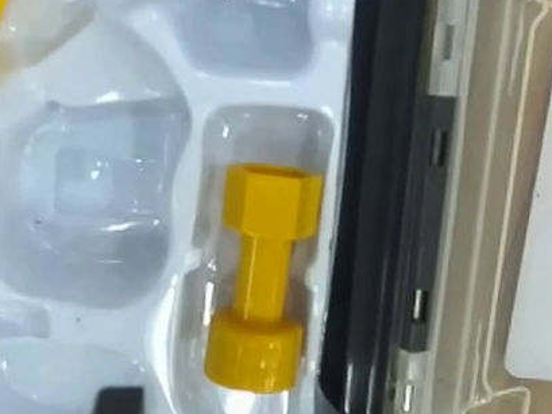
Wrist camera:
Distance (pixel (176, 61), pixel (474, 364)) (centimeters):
14.3
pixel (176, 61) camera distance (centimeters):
28.5
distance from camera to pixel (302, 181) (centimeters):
27.0
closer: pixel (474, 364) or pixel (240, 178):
pixel (240, 178)
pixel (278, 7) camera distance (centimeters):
30.0
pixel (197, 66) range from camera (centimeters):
28.4
